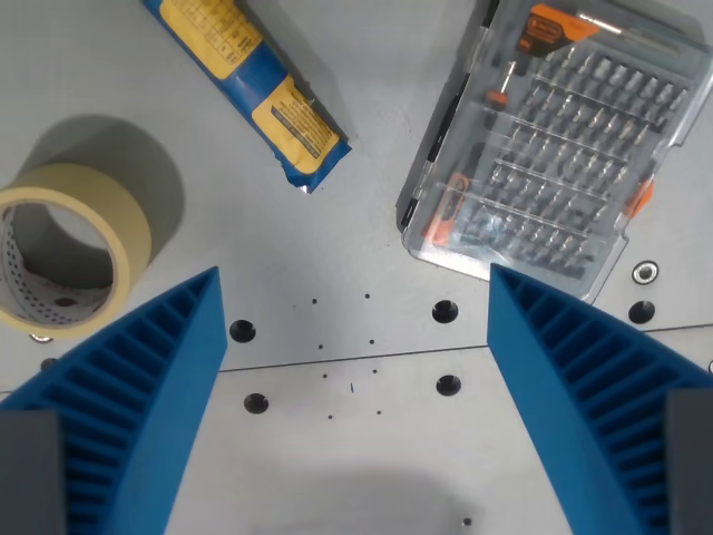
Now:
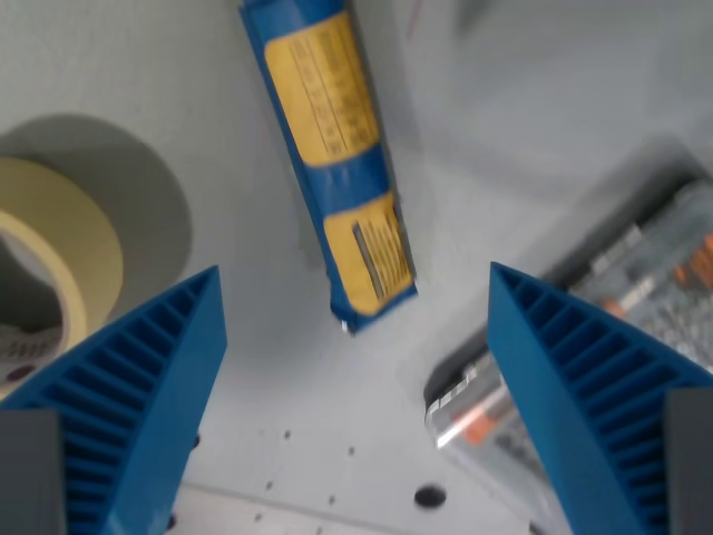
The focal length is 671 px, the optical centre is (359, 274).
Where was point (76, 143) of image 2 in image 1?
[77, 138]
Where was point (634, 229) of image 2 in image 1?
[484, 29]
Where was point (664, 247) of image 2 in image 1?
[508, 31]
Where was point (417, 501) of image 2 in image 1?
[437, 320]
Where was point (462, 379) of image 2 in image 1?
[416, 201]
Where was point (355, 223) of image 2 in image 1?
[271, 106]
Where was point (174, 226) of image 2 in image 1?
[165, 171]
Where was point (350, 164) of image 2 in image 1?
[248, 65]
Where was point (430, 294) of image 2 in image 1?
[363, 146]
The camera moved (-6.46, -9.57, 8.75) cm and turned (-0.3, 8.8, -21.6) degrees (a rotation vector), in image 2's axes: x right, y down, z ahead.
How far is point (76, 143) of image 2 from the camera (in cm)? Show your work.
Match in image 1: (77, 138)
Lens distortion: small
Corrected for the turn = (77, 138) rotated by (0.3, -8.8, 21.6) degrees = (27, 3)
Disparity in y = 3 - 143 = -140 px
Pixels from centre = 3 - 274 = -271 px
Depth = (focal length · move down - pixels from centre · move ahead) / disparity = (671 · (-9.57) - (-271) · 8.75) / (-140) = (-6421.47 - (-2371.25)) / (-140) = -4050.22 / (-140) = 28.9 cm
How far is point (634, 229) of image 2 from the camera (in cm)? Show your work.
Match in image 1: (484, 29)
Lens distortion: small
Corrected for the turn = (484, 29) rotated by (0.3, -8.8, 21.6) degrees = (462, 74)
Disparity in x = 462 - 634 = -172 px
Pixels from centre = 462 - 359 = 103 px
Depth = (focal length · move right - pixels from centre · move ahead) / disparity = (671 · (-6.46) - 103 · 8.75) / (-172) = (-4334.66 - 901.25) / (-172) = -5235.91 / (-172) = 30.4 cm
